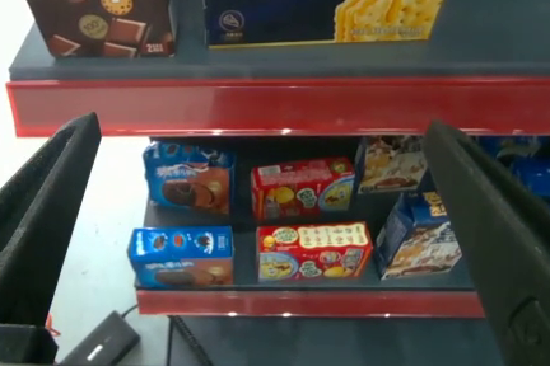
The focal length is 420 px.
Query: From the image, estimate how long the blue cracker box near (181,257) really is.
Result: 5.1 inches.
